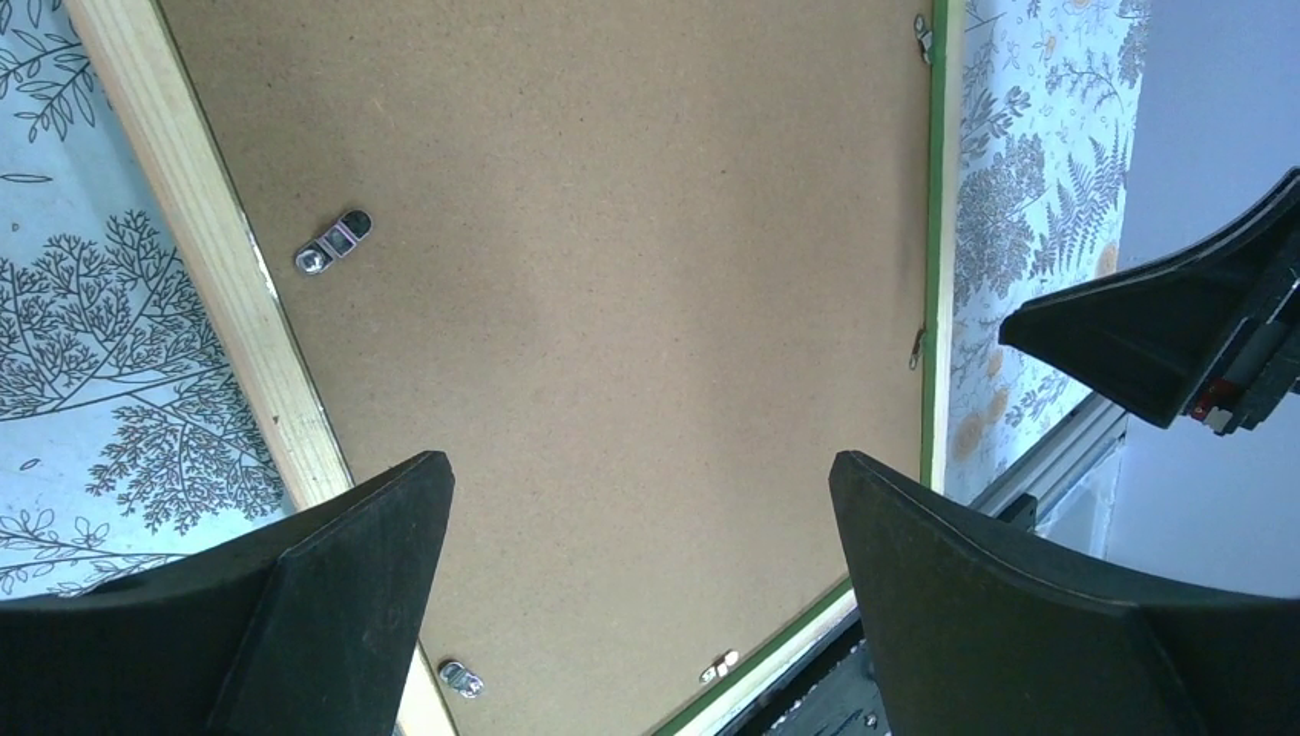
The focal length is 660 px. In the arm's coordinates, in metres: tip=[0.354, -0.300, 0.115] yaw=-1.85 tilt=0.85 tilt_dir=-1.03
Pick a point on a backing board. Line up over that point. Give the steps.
Backing board: at (615, 318)
Where the gripper would land: (476, 369)
Offset right in the image ≈ 0.054 m
Offset up in the image ≈ 0.011 m
Image right, in the arm's axes = (cos(yaw), sin(yaw)) = (cos(-1.85), sin(-1.85)) = (-0.276, -0.961)
Image up, in the arm's axes = (-sin(yaw), cos(yaw)) = (0.961, -0.276)
Move = offset right * image right + offset up * image up = 0.054 * (-0.276, -0.961) + 0.011 * (0.961, -0.276) = (-0.004, -0.055) m
New position = tip + move = (0.354, -0.300) + (-0.004, -0.055) = (0.350, -0.355) m
Distance to move = sqrt((-0.004)^2 + (-0.055)^2) = 0.055 m
Lined up before moving (within 0.02 m)? 0.055 >= 0.02, so no
